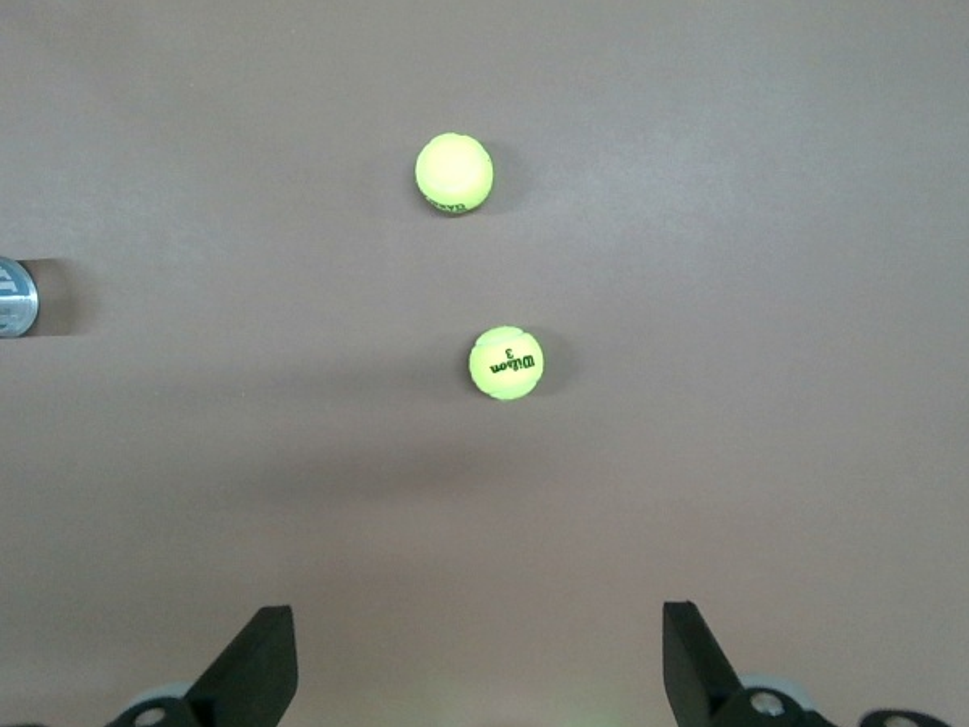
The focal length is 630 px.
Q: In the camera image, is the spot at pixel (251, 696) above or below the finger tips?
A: below
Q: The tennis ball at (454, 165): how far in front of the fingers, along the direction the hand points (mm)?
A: 398 mm
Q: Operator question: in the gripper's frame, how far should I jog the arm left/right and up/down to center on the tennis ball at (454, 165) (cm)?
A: 4.2 cm to the left, then 20.5 cm up
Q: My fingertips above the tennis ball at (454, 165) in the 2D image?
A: no
